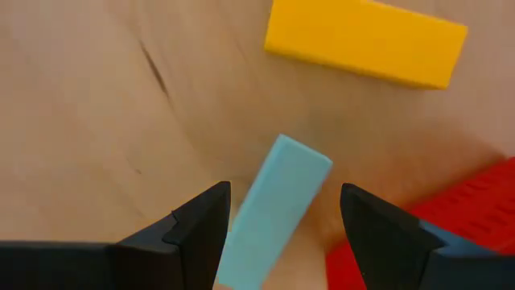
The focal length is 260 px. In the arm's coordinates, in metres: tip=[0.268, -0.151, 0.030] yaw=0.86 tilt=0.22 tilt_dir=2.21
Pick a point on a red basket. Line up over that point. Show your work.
Red basket: at (475, 217)
Going straight down, the gripper lands at: (275, 174)
Gap right in the picture: about 0.100 m
Gap up in the picture: about -0.020 m
Picture right, in the arm's axes = (cos(yaw), sin(yaw)) = (cos(0.86), sin(0.86)) = (0.652, 0.758)
Picture up, in the arm's axes = (-sin(yaw), cos(yaw)) = (-0.758, 0.652)
Move = gap right * picture right + gap up * picture up = 0.100 * (0.652, 0.758) + (-0.020) * (-0.758, 0.652) = (0.080, 0.063) m
New position = tip + move = (0.268, -0.151) + (0.080, 0.063) = (0.348, -0.088) m
Length of the move = sqrt(0.080^2 + 0.063^2) = 0.102 m
Lined up before the move (within 0.02 m)? 0.102 >= 0.02, so no
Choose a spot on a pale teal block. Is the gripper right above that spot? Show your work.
Pale teal block: at (278, 205)
Going straight down, the gripper lands at: (275, 174)
Gap right in the picture: about 0.001 m
Gap up in the picture: about -0.018 m
Picture right, in the arm's axes = (cos(yaw), sin(yaw)) = (cos(0.86), sin(0.86)) = (0.652, 0.758)
Picture up, in the arm's axes = (-sin(yaw), cos(yaw)) = (-0.758, 0.652)
Move = gap right * picture right + gap up * picture up = 0.001 * (0.652, 0.758) + (-0.018) * (-0.758, 0.652) = (0.014, -0.011) m
New position = tip + move = (0.268, -0.151) + (0.014, -0.011) = (0.282, -0.162) m
Length of the move = sqrt(0.014^2 + (-0.011)^2) = 0.018 m
Lined up (within 0.02 m)? 0.018 < 0.02, so yes
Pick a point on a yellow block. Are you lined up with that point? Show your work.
Yellow block: at (366, 40)
Going straight down, the gripper lands at: (275, 174)
Gap right in the picture: about 0.043 m
Gap up in the picture: about 0.068 m
Picture right, in the arm's axes = (cos(yaw), sin(yaw)) = (cos(0.86), sin(0.86)) = (0.652, 0.758)
Picture up, in the arm's axes = (-sin(yaw), cos(yaw)) = (-0.758, 0.652)
Move = gap right * picture right + gap up * picture up = 0.043 * (0.652, 0.758) + 0.068 * (-0.758, 0.652) = (-0.024, 0.077) m
New position = tip + move = (0.268, -0.151) + (-0.024, 0.077) = (0.244, -0.074) m
Length of the move = sqrt((-0.024)^2 + 0.077^2) = 0.081 m
Lined up (within 0.02 m)? 0.081 >= 0.02, so no
